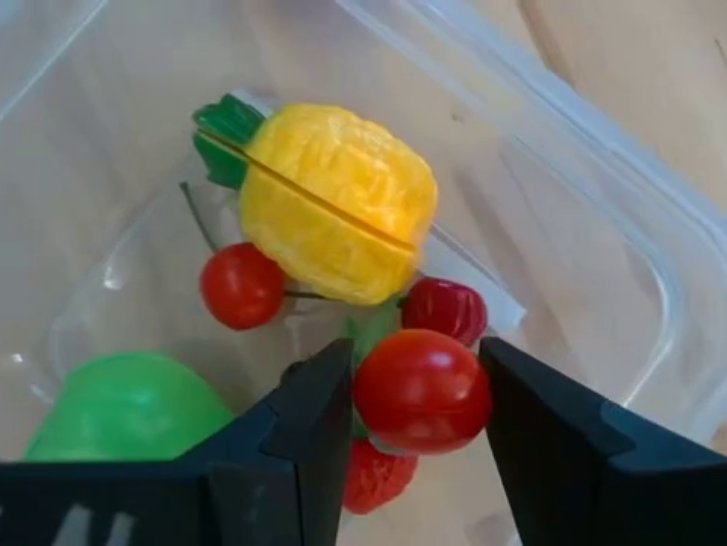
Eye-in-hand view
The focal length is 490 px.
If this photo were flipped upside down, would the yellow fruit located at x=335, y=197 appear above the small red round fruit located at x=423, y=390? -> no
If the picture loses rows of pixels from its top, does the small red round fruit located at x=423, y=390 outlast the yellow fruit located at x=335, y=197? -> yes
